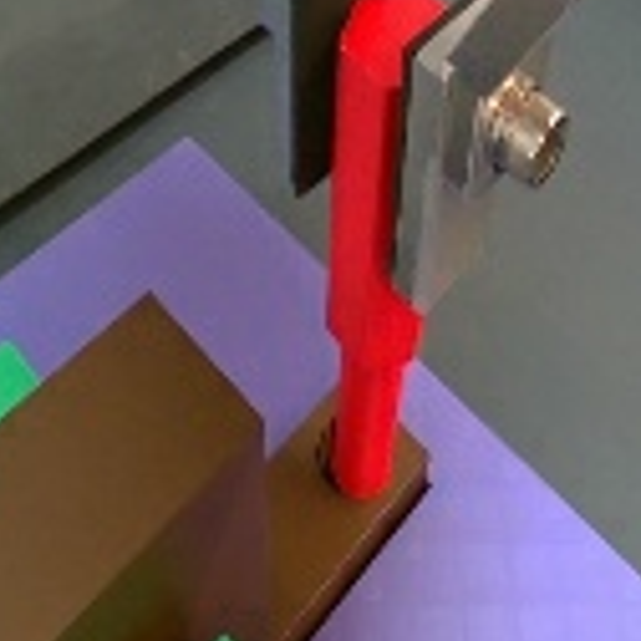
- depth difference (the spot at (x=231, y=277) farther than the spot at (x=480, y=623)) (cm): 6
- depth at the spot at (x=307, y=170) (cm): 15
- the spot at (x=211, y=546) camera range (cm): 13
